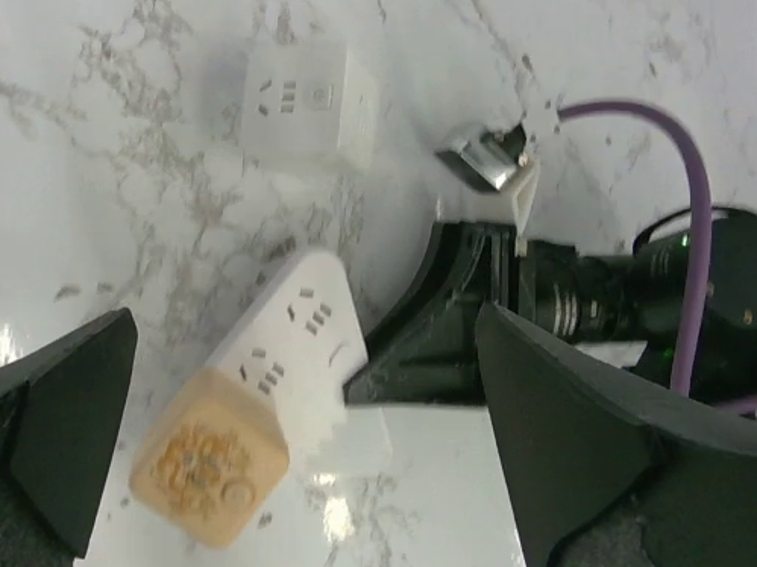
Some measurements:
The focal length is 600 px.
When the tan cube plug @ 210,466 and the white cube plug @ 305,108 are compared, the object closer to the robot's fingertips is the tan cube plug.
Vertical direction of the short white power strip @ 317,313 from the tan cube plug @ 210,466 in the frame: up
